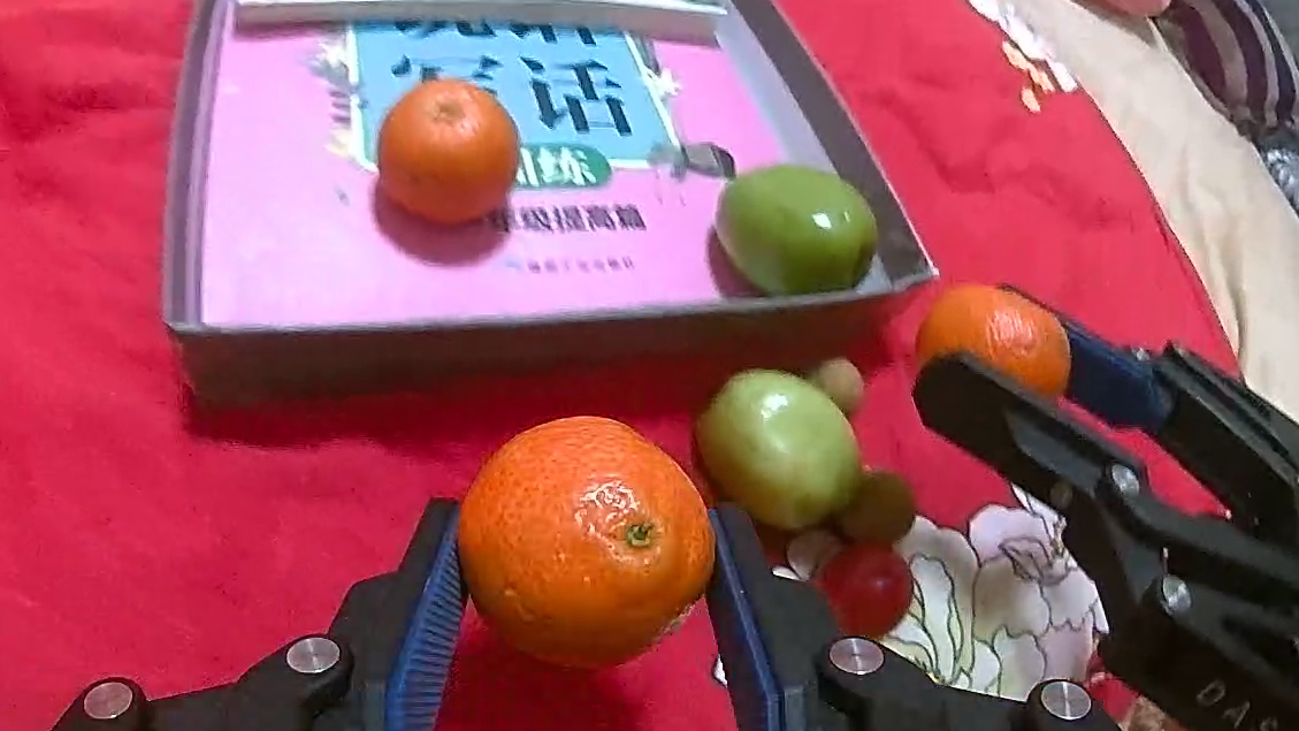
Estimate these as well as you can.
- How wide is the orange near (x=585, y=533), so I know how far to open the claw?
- About 3.7 centimetres
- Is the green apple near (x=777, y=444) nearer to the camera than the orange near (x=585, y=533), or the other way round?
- The orange
